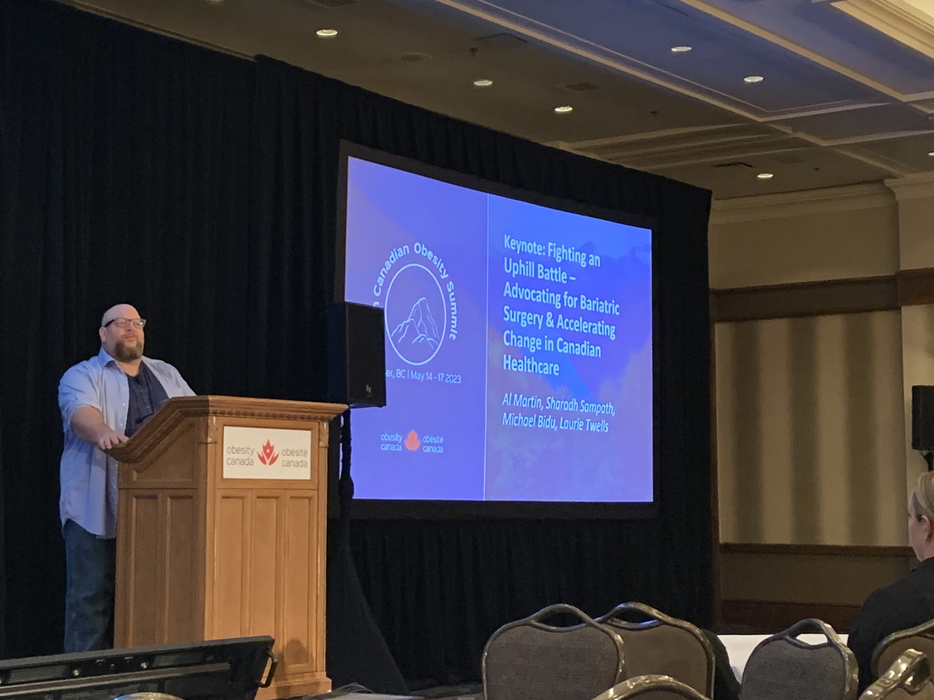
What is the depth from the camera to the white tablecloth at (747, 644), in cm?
333.8
